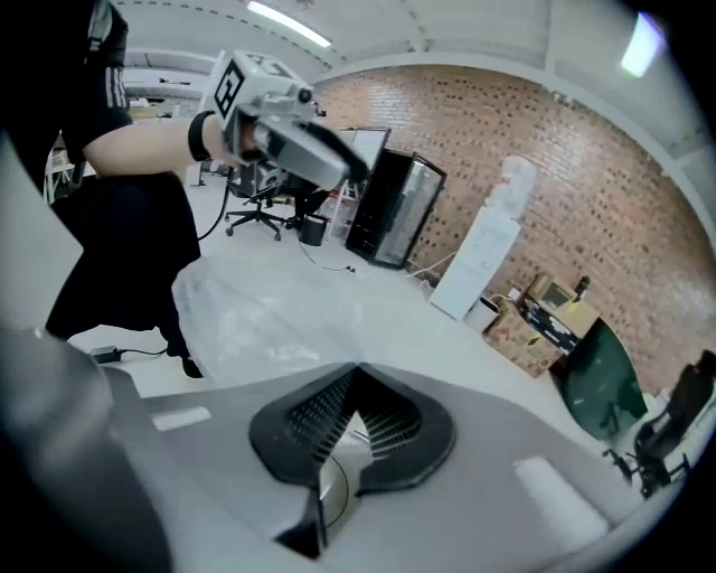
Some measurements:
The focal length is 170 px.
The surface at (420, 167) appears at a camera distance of 1.21m.
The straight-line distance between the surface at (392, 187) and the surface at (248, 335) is 1.49m.
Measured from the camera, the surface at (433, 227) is 1.57m away.
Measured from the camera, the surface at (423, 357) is 0.78m away.
